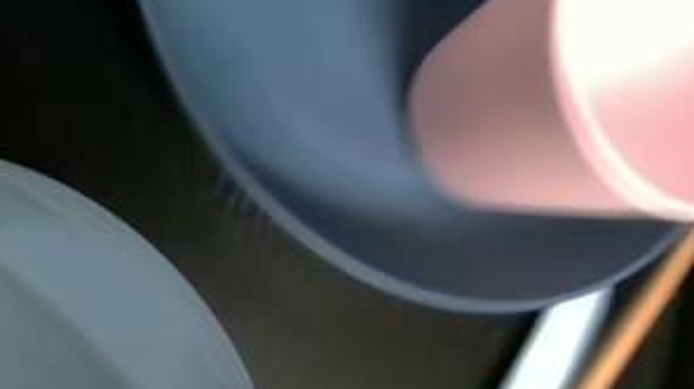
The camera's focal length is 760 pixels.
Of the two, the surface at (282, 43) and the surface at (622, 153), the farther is the surface at (282, 43).
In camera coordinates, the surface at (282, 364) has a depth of 8.7 in.
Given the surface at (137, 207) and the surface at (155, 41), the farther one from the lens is the surface at (137, 207).
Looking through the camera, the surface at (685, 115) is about 8.0 in away.
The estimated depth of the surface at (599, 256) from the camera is 8.8 in.
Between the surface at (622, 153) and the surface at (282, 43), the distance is 4.0 in.
